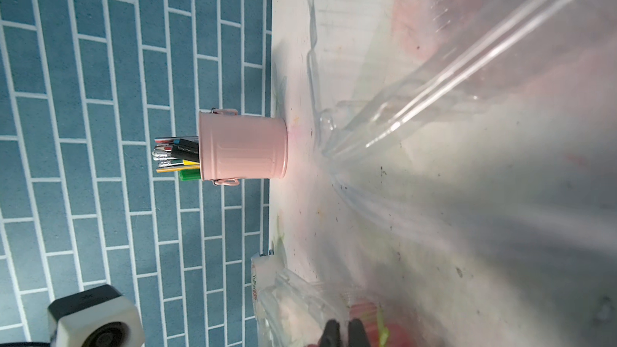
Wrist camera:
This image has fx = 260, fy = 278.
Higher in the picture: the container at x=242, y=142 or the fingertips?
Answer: the container at x=242, y=142
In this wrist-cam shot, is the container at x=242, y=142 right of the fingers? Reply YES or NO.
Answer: NO
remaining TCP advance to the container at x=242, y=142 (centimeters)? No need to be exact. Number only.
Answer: 27
